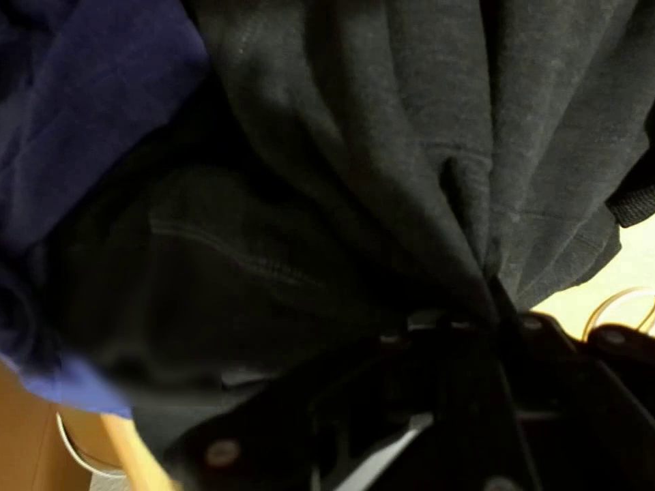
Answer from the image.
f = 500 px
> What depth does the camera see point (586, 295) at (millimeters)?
About 415 millimeters.
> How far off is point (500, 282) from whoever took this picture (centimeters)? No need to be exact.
About 15 centimeters.
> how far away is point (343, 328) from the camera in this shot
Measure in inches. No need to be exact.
About 6 inches.
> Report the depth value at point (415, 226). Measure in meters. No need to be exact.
About 0.14 meters.
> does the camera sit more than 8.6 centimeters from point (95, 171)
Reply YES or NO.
YES.
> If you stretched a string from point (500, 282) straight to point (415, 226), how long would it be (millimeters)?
About 33 millimeters.
